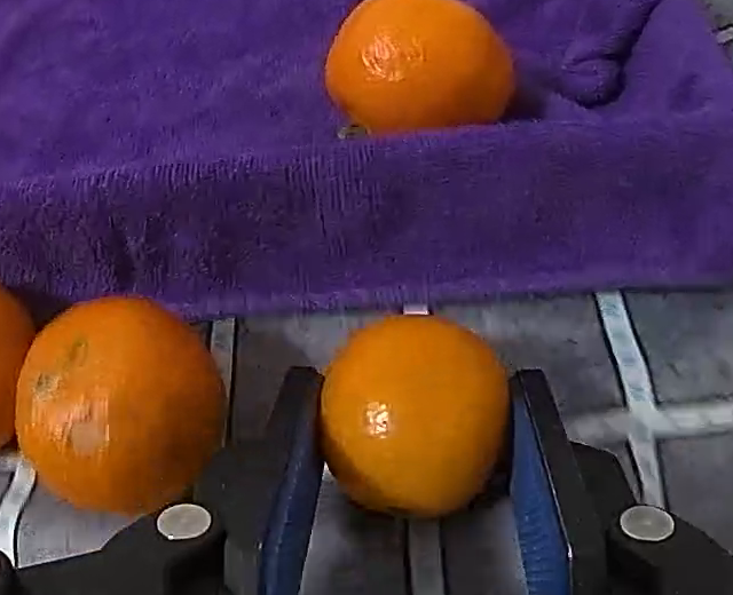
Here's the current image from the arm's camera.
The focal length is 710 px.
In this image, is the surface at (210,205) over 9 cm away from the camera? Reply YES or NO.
YES
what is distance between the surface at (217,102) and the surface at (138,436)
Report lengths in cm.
They're about 11.3 cm apart.
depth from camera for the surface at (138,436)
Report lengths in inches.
I'd say 4.5 in.
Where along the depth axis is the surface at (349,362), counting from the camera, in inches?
The depth is 4.4 in.
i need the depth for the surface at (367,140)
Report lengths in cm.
Somewhere near 13.0 cm.
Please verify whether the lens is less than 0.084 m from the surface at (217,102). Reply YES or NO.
NO
